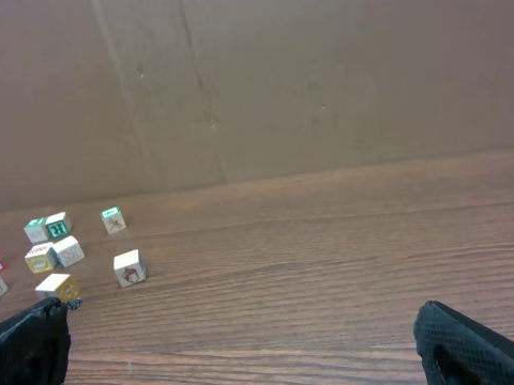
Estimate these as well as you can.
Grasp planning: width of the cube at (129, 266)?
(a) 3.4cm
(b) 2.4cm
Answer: (a) 3.4cm
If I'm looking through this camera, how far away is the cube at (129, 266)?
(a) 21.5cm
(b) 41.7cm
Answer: (b) 41.7cm
